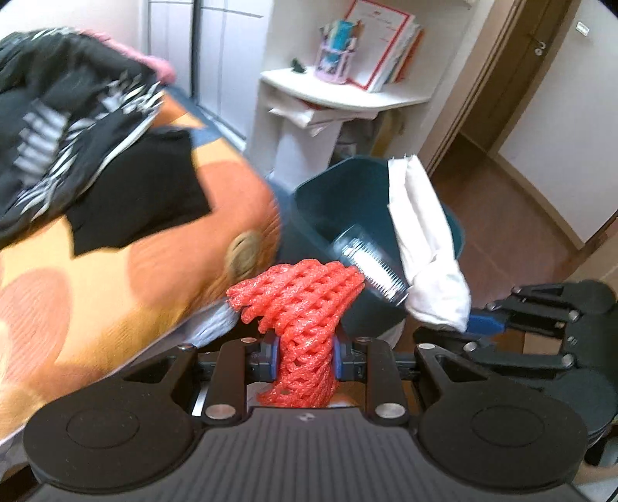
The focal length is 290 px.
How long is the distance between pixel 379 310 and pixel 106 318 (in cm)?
32.3

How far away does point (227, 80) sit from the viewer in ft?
2.74

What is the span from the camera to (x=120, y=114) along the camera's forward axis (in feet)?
1.13

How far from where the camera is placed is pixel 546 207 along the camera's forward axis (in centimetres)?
151.3

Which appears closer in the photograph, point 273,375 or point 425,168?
point 273,375

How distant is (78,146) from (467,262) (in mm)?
1193

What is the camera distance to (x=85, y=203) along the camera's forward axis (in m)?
0.33

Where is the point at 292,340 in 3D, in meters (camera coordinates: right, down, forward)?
(-0.005, 0.030, 0.105)

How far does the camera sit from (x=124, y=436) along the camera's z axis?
0.04m

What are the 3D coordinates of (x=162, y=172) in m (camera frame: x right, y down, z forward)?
(-0.199, -0.119, 0.352)

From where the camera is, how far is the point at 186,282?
1.124 feet

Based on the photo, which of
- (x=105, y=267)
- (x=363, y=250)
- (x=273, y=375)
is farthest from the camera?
(x=363, y=250)

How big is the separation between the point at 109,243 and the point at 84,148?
15.8cm

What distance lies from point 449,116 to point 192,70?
0.99m

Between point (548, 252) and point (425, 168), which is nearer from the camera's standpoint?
point (425, 168)

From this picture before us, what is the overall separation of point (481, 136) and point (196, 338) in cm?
212.8

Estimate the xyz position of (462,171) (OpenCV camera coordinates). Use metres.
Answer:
(0.874, -0.486, 1.403)

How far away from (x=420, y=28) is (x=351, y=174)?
2.353ft

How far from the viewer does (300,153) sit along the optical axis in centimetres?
82.2

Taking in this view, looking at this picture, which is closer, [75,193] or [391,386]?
[391,386]

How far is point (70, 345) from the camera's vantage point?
246mm

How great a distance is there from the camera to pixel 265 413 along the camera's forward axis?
0.06 m

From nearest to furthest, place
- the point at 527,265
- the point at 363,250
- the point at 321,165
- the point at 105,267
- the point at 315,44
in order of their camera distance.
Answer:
the point at 105,267
the point at 363,250
the point at 315,44
the point at 321,165
the point at 527,265
